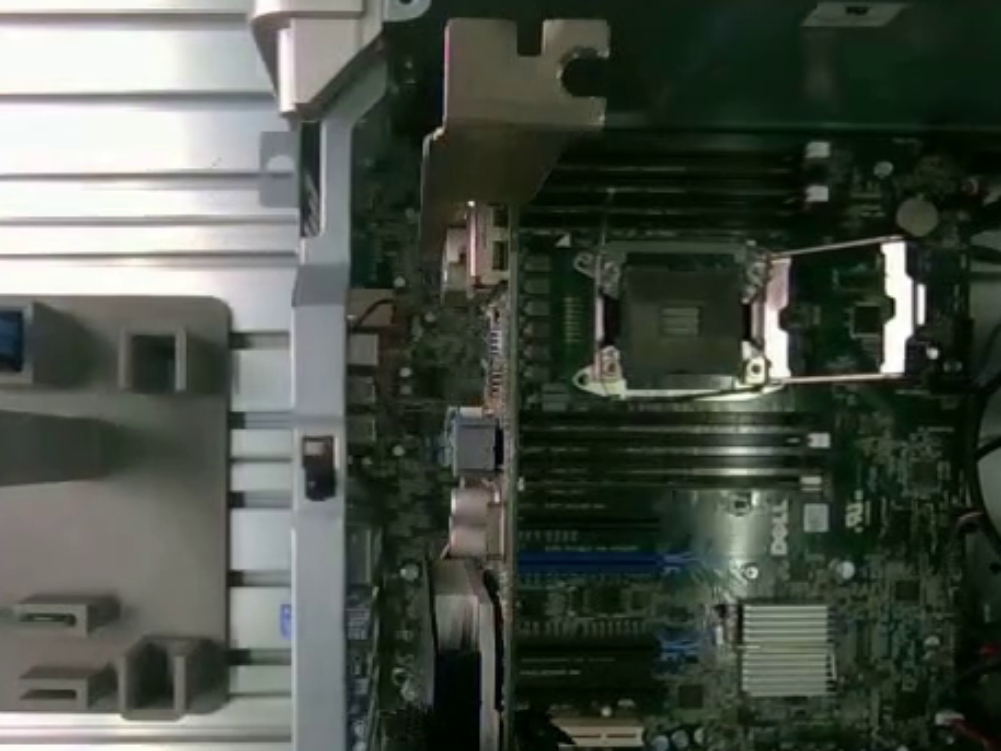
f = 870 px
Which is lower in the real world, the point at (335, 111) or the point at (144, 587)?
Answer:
point at (144, 587)
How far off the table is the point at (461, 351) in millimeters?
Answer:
17
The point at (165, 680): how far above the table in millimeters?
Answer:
23
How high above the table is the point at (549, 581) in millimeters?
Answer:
16
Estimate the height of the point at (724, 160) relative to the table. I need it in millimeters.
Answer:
18
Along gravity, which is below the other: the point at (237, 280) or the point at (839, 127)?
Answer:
point at (237, 280)
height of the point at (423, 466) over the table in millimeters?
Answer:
17
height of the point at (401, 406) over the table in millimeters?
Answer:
19
